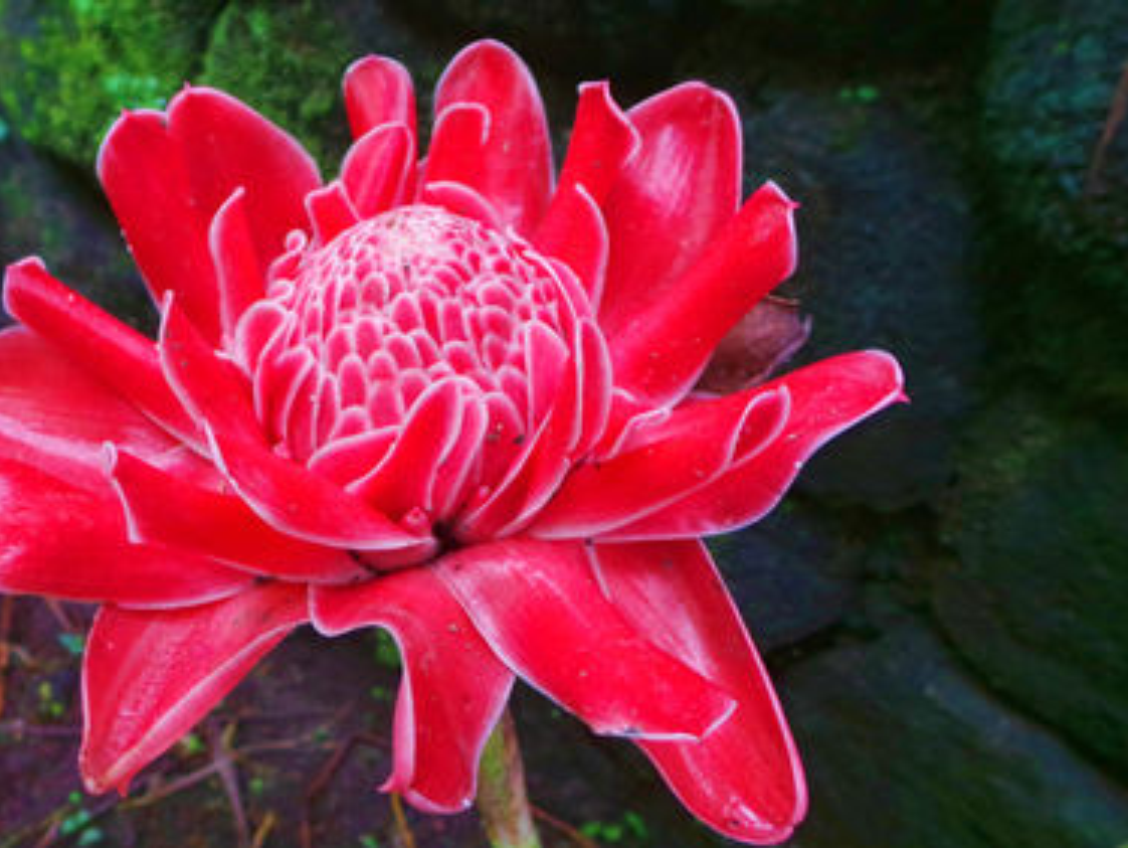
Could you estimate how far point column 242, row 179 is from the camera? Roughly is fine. 25 centimeters
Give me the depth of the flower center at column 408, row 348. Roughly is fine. 20 centimeters
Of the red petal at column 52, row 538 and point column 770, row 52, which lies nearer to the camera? the red petal at column 52, row 538
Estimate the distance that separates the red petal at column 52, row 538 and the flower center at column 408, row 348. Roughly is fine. 7 centimeters
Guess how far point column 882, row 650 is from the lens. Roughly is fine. 29 centimeters
